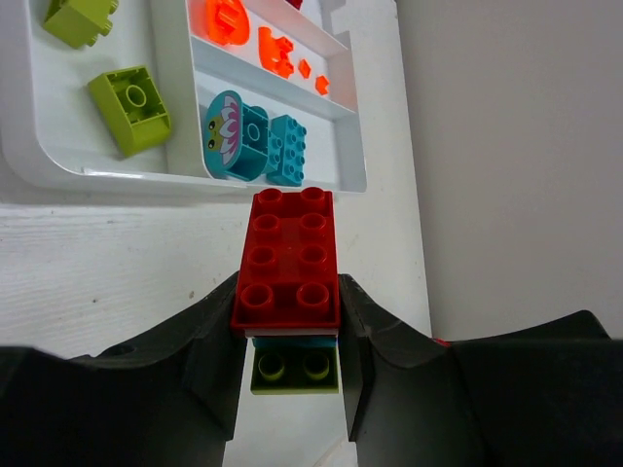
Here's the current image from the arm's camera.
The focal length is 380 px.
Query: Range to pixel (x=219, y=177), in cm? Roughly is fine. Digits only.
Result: 29
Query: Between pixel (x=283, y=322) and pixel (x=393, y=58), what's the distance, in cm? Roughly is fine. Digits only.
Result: 72
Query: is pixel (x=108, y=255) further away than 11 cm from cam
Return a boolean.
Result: True
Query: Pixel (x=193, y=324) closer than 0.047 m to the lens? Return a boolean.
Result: False
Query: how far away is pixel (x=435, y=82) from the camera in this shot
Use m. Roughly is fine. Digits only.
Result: 0.76
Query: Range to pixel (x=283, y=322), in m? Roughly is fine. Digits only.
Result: 0.11
